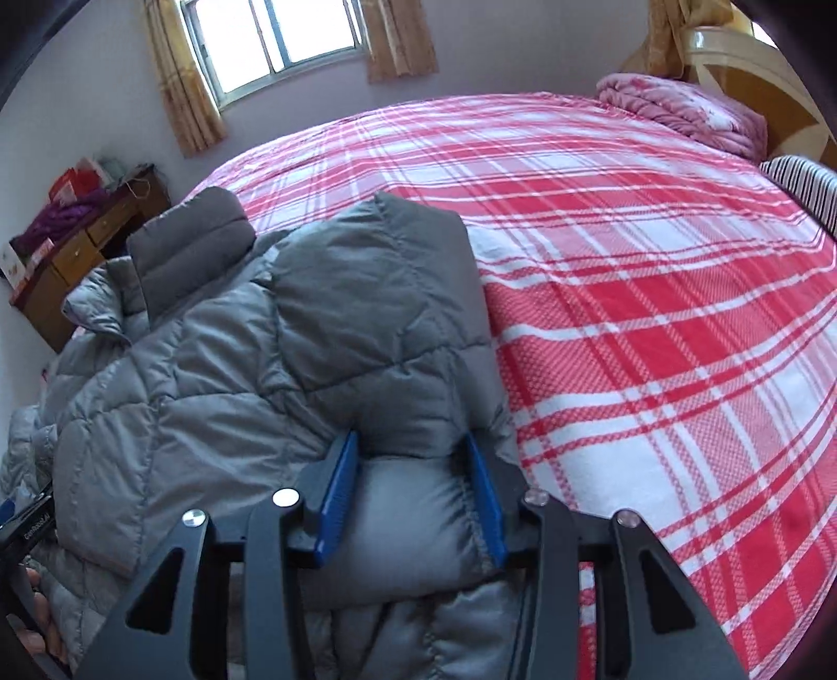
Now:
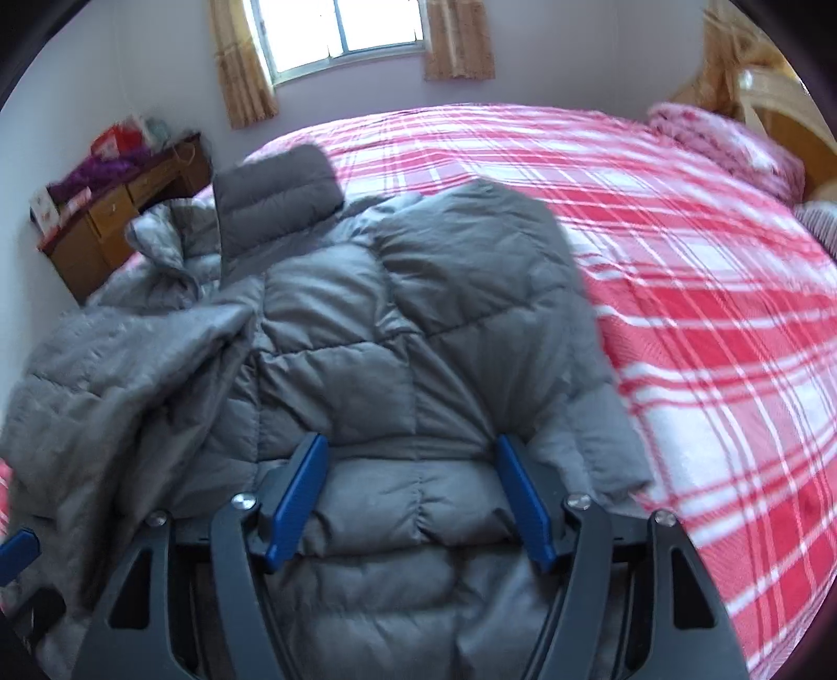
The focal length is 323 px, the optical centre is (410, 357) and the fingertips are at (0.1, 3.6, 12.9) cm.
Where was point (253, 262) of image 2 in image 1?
[174, 319]
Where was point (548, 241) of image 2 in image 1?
[439, 277]
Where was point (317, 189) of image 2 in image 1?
[223, 235]
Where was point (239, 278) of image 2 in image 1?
[151, 338]
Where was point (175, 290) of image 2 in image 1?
[115, 352]
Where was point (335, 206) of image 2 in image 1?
[246, 247]
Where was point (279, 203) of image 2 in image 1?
[189, 255]
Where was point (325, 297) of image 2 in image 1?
[216, 346]
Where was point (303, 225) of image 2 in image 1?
[217, 272]
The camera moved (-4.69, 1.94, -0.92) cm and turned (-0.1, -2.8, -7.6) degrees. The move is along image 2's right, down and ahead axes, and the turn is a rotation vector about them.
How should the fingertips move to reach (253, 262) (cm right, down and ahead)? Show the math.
Same point in image 1: (174, 319)
Lens distortion: too large to triangulate
Depth: about 20.4 cm
Right of the camera: about -11.2 cm
Down from the camera: about -6.8 cm
Offset = (right, down, depth) - fingertips = (-11.2, -6.8, 20.4) - (0.1, 3.6, 12.9) = (-11.3, -10.4, 7.5) cm
If I closed now, would that point be between the fingertips? no
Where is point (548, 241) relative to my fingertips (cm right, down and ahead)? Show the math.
Same point in image 1: (439, 277)
Lens distortion: too large to triangulate
Depth: about 14.1 cm
Right of the camera: about 6.8 cm
Down from the camera: about -5.7 cm
Offset = (right, down, depth) - fingertips = (6.8, -5.7, 14.1) - (0.1, 3.6, 12.9) = (6.7, -9.3, 1.2) cm
If I closed now, would that point be between the fingertips? no
